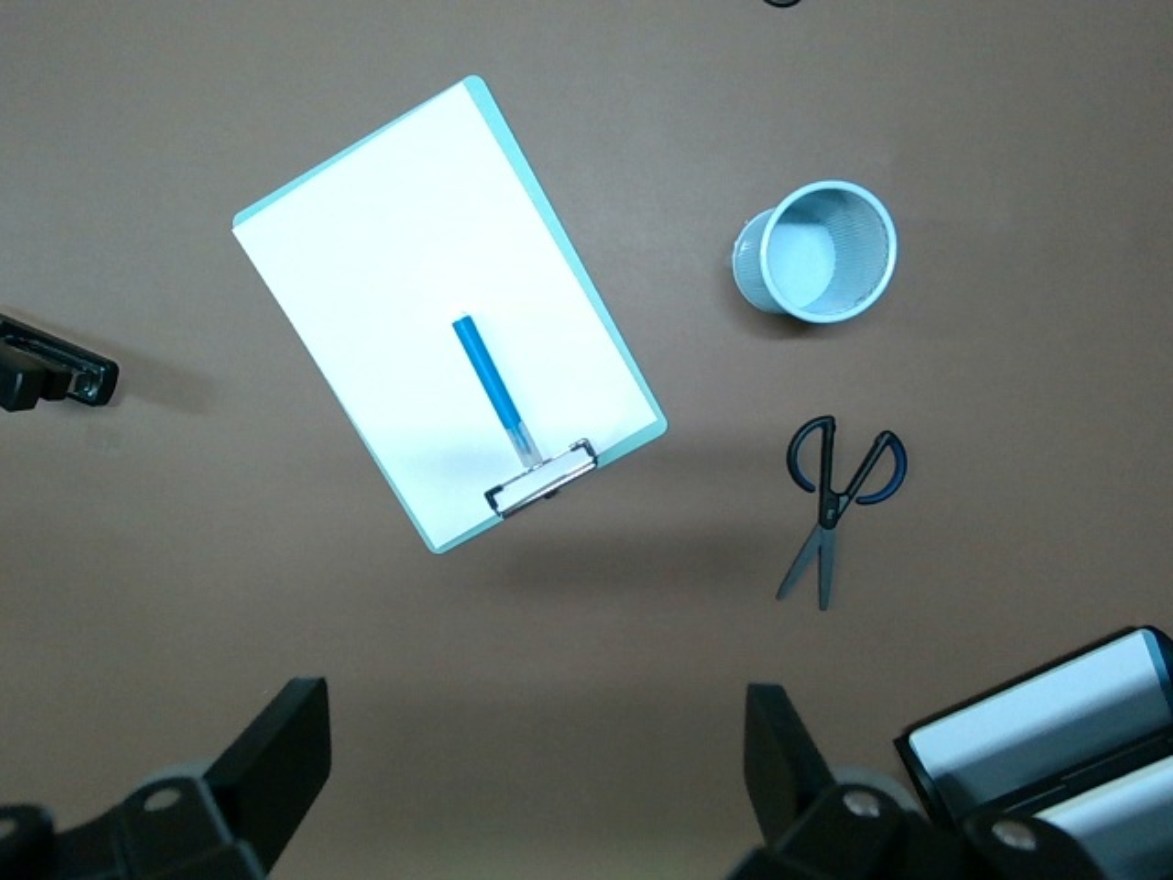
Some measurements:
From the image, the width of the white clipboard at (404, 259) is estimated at 222 millimetres.
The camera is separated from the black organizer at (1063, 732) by 593 millimetres.
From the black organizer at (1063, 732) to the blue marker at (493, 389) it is 556 millimetres.
